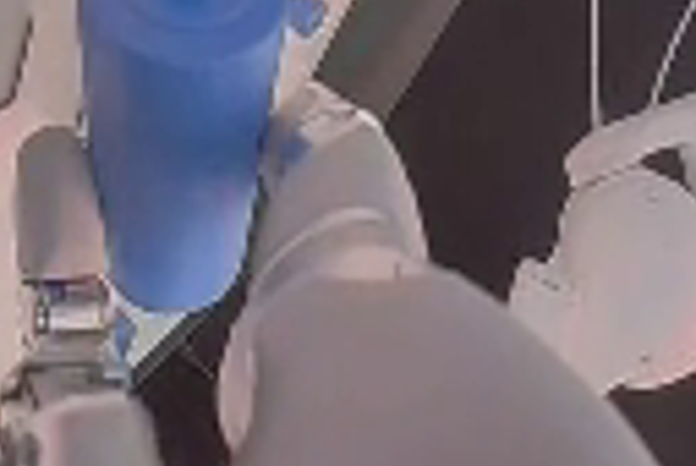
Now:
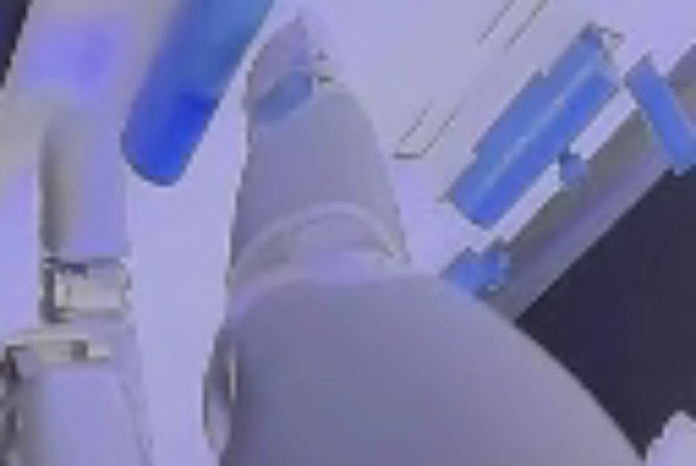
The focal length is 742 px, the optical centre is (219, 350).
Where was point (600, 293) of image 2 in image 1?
[439, 104]
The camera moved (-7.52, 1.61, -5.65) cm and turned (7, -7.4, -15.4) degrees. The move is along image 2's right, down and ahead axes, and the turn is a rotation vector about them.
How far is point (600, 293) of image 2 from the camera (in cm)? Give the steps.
Match in image 1: (439, 104)
Lens distortion: too large to triangulate
Estimated depth ~ 82.4 cm
